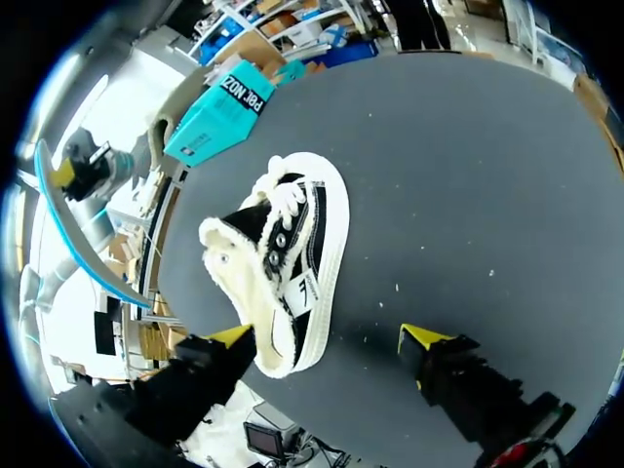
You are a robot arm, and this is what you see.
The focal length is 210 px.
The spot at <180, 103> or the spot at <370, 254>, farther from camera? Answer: The spot at <180, 103>.
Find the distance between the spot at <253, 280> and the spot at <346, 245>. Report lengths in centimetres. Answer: About 11.0 centimetres.
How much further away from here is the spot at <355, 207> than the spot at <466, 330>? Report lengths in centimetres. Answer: About 8.8 centimetres.
